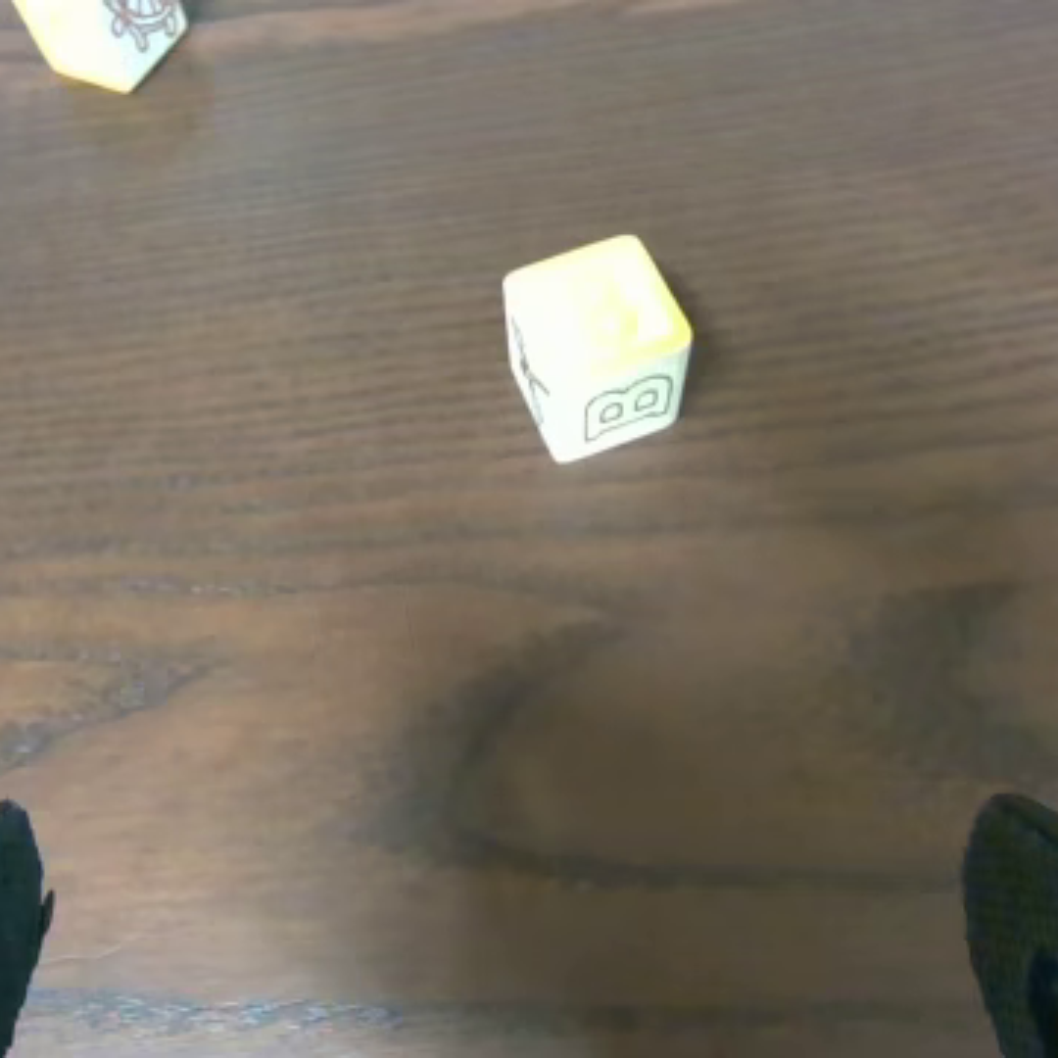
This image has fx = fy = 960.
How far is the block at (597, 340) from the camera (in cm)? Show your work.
Actual size ~ 4.0 cm
Endpoints: (568, 255), (632, 438)
Size in pixels = sqrt((632 - 568)**2 + (438 - 255)**2) = 194 px
Depth = focal length * actual size / size in pixels = 960 * 4.0 / 194 = 19.8 cm
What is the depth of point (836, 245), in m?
0.228
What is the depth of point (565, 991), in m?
0.163
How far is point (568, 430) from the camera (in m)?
0.197
